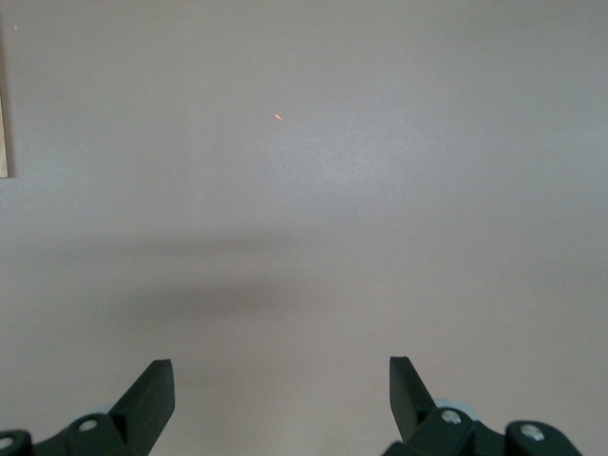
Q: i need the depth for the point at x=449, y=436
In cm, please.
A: Approximately 9.6 centimeters.
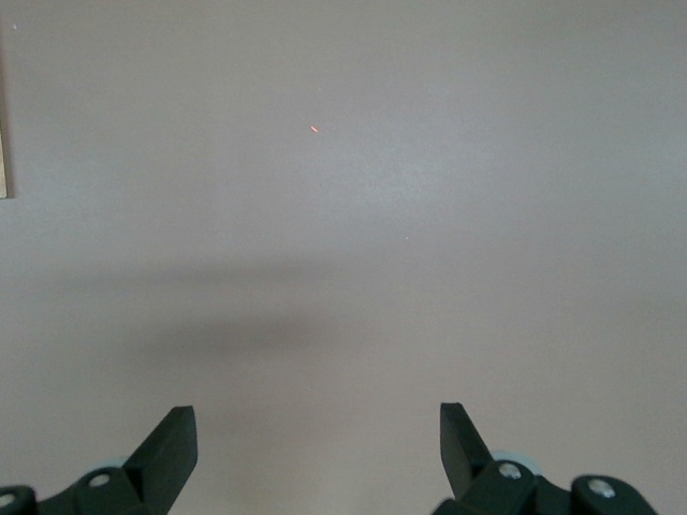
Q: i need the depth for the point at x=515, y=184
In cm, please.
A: Approximately 58.0 centimeters.
